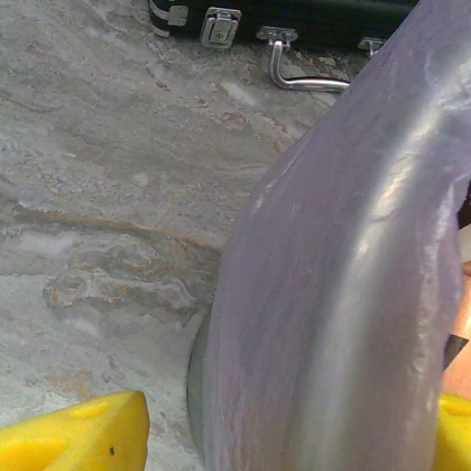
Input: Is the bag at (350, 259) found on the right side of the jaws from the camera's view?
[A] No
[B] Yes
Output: [B] Yes
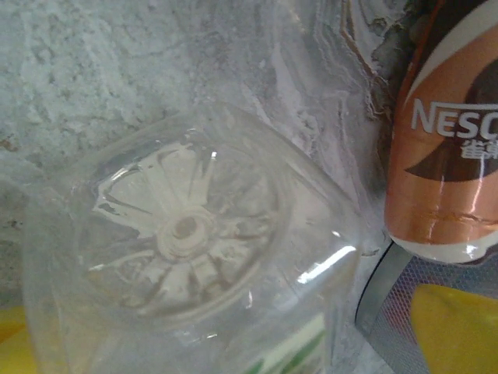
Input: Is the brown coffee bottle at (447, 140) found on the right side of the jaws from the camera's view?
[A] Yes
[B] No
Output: [A] Yes
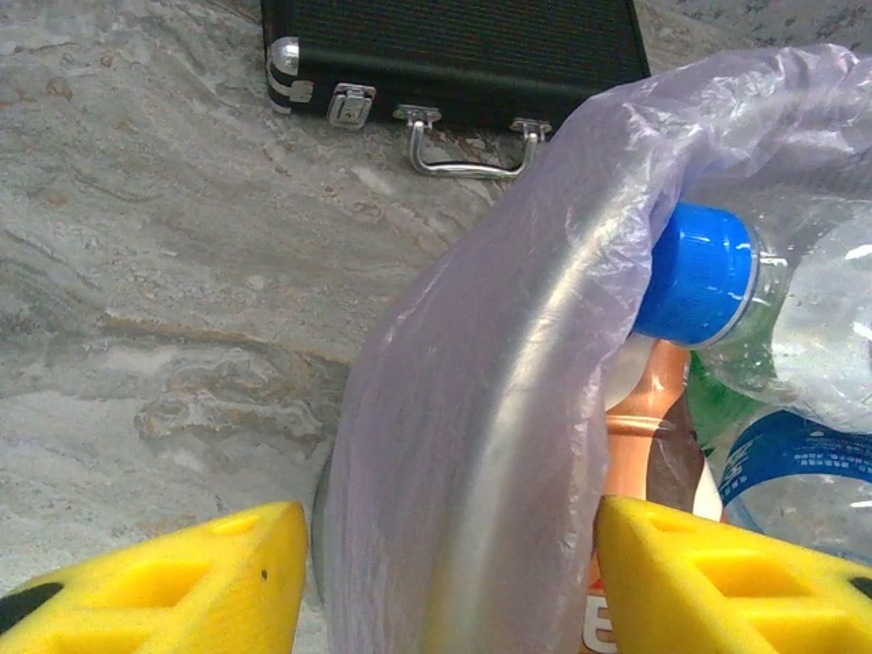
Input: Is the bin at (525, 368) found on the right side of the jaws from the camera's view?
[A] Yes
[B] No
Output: [A] Yes
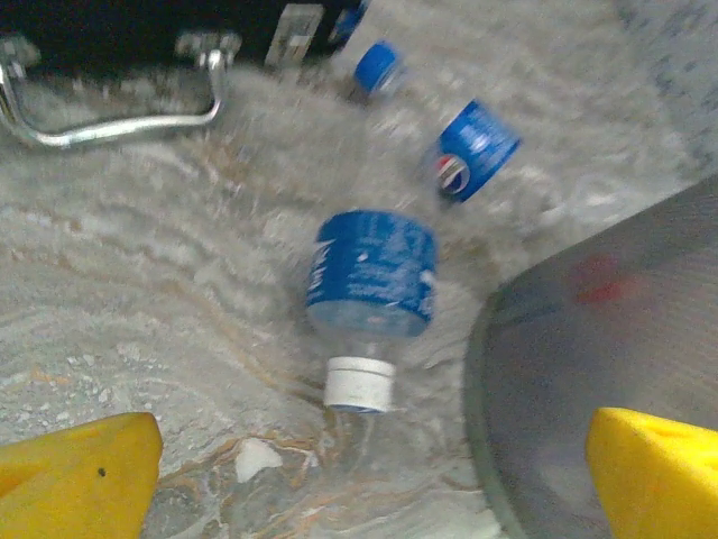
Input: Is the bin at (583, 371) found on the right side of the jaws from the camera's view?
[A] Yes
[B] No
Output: [A] Yes
